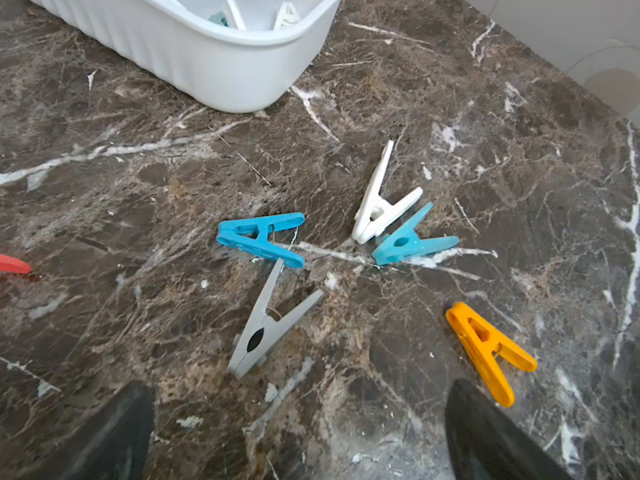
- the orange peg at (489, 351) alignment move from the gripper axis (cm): right: 10.1, down: 5.3
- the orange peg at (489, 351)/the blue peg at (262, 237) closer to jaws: blue peg
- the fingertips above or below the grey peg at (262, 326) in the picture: below
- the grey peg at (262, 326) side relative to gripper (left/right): left
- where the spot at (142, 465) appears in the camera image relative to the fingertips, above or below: below
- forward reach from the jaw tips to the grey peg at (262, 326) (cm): 5.3
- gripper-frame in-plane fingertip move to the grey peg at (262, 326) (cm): left: 1.6, down: 2.7
